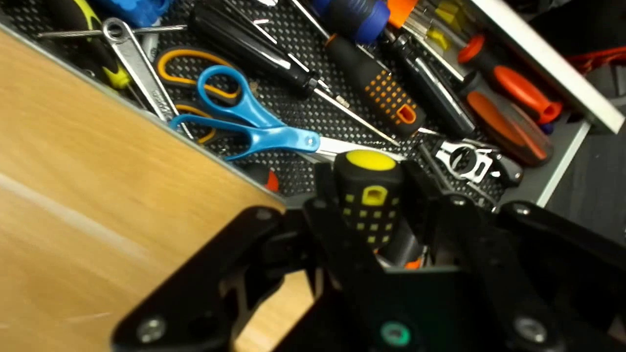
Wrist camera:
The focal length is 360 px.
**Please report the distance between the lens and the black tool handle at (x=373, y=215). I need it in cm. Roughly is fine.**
Around 15 cm.

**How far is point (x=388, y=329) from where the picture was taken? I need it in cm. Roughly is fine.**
7 cm.

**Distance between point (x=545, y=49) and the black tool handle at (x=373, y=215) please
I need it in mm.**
Straight line: 281 mm.

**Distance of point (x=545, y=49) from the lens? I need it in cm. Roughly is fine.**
Estimated at 32 cm.

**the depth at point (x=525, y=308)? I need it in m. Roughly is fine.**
Approximately 0.07 m.

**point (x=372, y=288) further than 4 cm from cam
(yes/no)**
yes

